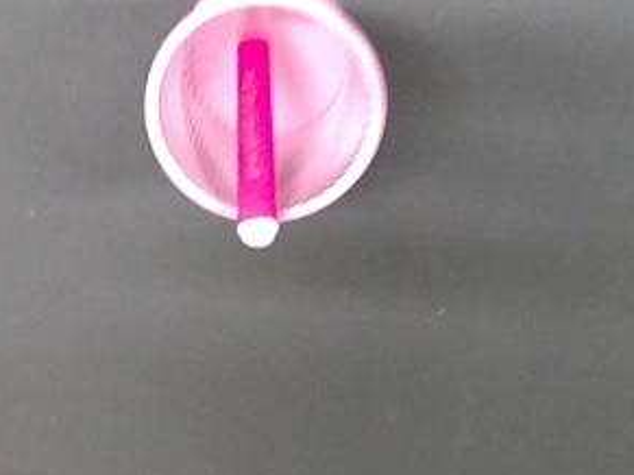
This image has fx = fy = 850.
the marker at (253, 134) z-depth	333 millimeters
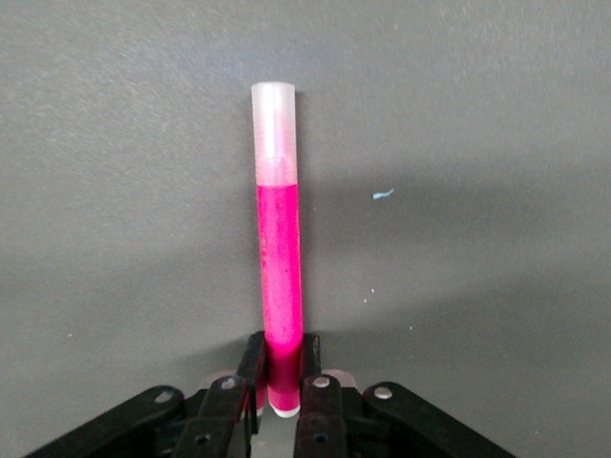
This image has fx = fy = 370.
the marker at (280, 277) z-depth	138 millimeters
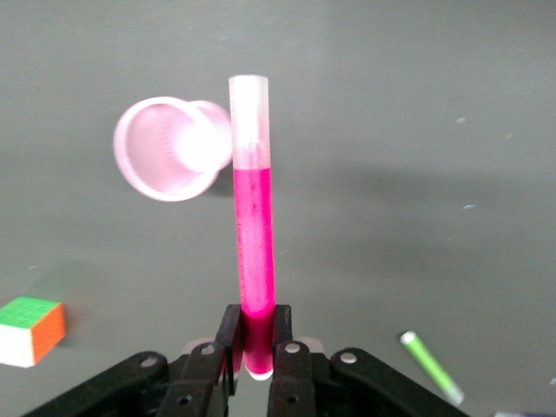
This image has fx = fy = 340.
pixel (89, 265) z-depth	450 millimeters
